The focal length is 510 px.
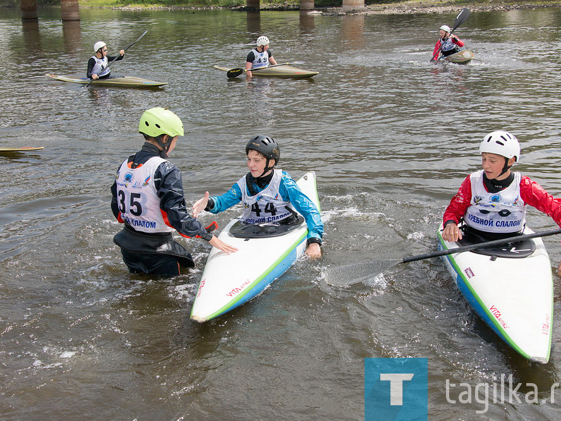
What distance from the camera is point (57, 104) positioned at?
45.4 ft

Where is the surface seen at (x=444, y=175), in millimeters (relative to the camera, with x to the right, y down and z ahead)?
(2583, -553, 8103)

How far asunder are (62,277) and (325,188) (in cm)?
400

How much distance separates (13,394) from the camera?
12.0 feet

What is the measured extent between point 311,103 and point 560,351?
9.93 meters

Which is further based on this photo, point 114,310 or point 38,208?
point 38,208

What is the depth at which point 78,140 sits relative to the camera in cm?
1067

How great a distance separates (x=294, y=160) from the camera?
29.9ft

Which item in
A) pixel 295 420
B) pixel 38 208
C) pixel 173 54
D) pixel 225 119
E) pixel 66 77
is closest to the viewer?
pixel 295 420

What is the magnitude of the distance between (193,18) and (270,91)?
30.3m

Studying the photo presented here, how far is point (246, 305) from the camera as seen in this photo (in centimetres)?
484

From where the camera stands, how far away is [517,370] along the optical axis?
3888mm

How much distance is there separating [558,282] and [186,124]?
868 cm

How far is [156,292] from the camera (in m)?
5.00

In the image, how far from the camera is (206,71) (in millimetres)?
18182

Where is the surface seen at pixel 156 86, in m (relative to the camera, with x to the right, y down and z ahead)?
(-3.82, -3.82, 15.72)

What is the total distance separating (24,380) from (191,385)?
1.27 meters

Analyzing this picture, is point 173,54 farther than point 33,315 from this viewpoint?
Yes

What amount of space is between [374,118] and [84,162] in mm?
6248

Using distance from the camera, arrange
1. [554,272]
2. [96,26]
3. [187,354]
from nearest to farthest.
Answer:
[187,354] → [554,272] → [96,26]

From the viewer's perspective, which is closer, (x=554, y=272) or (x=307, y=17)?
(x=554, y=272)

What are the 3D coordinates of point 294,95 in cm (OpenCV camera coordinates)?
(38, -321, 1422)

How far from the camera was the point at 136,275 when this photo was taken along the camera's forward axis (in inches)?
209
